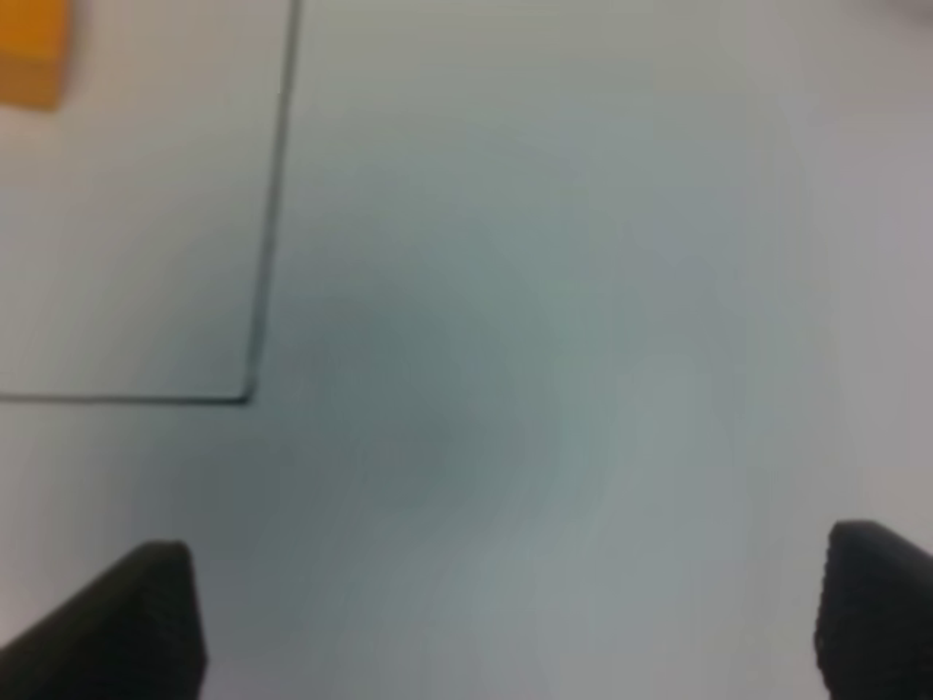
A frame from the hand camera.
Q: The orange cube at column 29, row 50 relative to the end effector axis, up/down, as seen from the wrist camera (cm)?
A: Up 5.3 centimeters.
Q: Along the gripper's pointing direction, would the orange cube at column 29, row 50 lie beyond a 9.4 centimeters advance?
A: Yes.
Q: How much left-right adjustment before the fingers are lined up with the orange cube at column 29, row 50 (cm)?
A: Left 13.0 centimeters.
